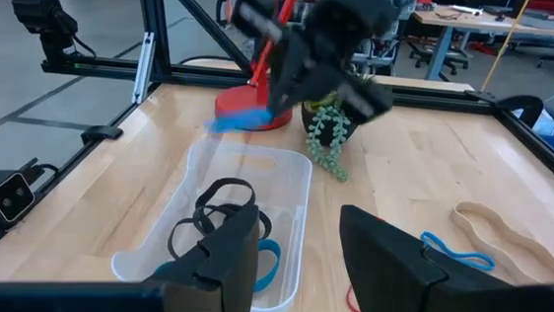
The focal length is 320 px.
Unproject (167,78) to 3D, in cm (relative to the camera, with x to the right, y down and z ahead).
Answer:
(-24.3, -17.0, 69.9)

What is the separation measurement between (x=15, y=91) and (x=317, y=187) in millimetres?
2924

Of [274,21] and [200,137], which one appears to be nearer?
[274,21]

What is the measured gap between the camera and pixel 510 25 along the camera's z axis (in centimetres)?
202.7

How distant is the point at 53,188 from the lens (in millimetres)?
398

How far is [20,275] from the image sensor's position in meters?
0.29

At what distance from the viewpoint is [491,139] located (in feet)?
1.96

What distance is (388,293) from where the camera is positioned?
0.07 m

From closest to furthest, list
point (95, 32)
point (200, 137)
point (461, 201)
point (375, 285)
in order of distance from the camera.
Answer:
point (375, 285)
point (461, 201)
point (200, 137)
point (95, 32)

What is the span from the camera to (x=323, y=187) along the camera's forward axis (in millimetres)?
443

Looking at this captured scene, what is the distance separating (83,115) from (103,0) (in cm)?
331.6

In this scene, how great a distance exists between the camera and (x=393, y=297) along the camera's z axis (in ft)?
0.23

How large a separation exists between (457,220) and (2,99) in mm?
2982

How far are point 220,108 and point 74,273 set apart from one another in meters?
0.35

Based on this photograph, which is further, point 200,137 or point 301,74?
point 200,137

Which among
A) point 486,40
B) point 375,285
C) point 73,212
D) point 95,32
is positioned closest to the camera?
point 375,285

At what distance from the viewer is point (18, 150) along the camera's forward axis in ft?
5.84

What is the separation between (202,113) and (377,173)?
0.33 meters

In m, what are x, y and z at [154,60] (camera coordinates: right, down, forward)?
(-0.263, -0.203, 0.679)

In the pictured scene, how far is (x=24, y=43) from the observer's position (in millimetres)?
3311

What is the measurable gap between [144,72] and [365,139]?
44.5 centimetres

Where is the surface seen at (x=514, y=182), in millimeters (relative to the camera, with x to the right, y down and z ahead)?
(356, 39, 487)
